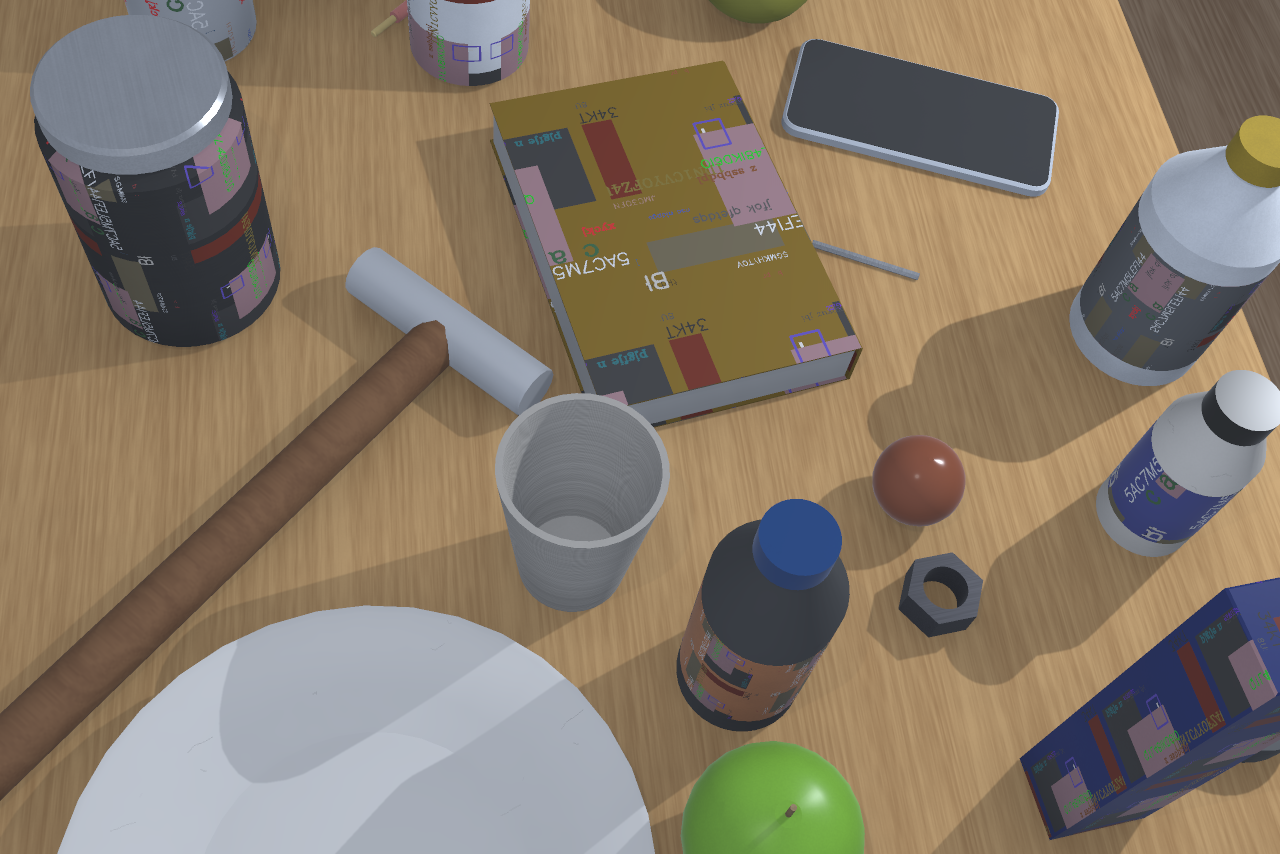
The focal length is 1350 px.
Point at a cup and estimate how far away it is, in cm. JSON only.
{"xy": [579, 495], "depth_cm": 61.1}
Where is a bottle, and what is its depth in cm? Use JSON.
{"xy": [1184, 259], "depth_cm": 61.5}
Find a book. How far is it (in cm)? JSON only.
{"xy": [670, 245], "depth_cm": 67.6}
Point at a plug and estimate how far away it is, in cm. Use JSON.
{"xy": [393, 18], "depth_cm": 76.8}
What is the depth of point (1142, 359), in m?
0.678
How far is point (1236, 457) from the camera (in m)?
0.574
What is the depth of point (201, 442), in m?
0.630
